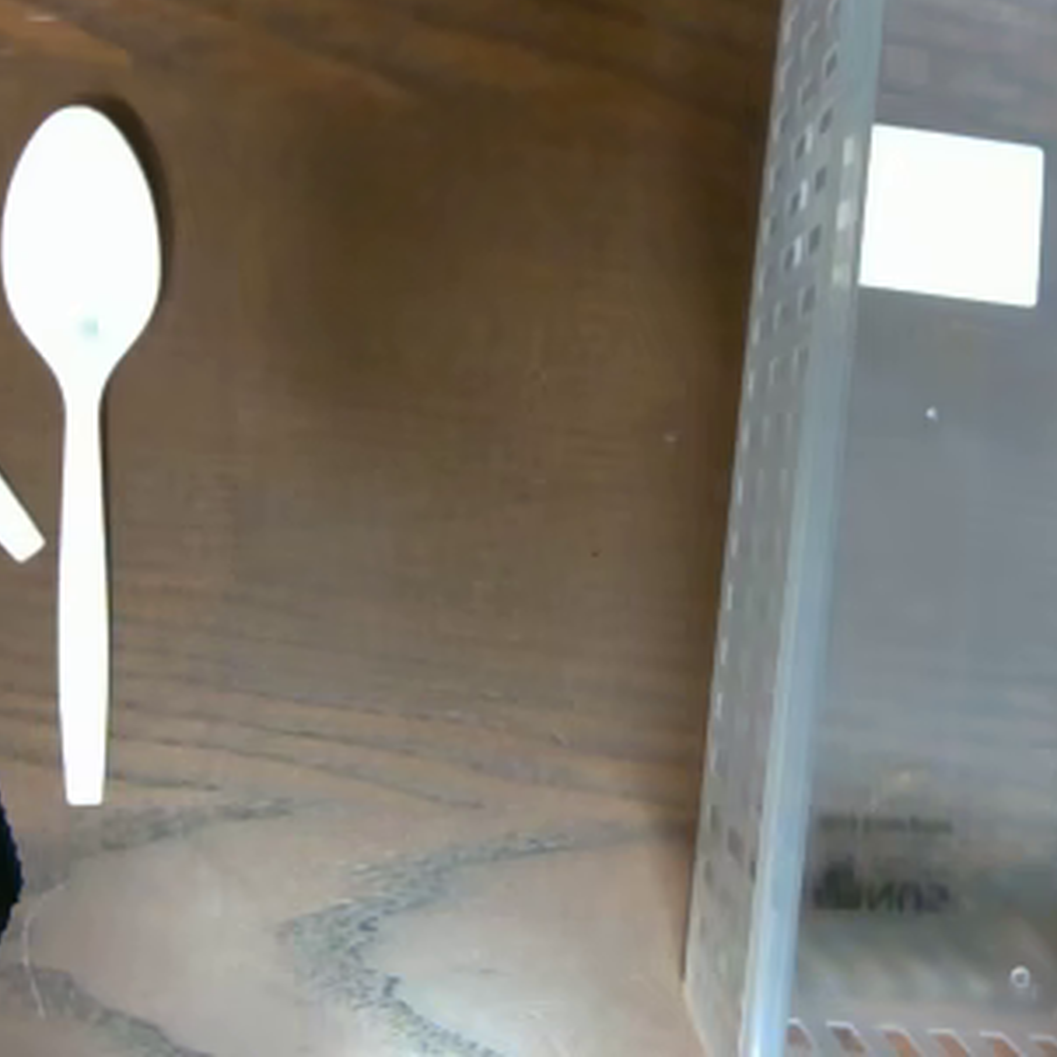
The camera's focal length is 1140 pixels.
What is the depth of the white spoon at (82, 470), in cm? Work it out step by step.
Real size ~ 17.2 cm
Endpoints: (82, 110), (82, 803)
Apparent size = 803 - 110 = 693 px
Distance = focal length * real size / apparent size = 1140 * 17.2 / 693 = 28.3 cm
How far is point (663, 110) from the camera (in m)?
0.307
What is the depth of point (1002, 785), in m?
0.304
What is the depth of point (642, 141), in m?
0.305
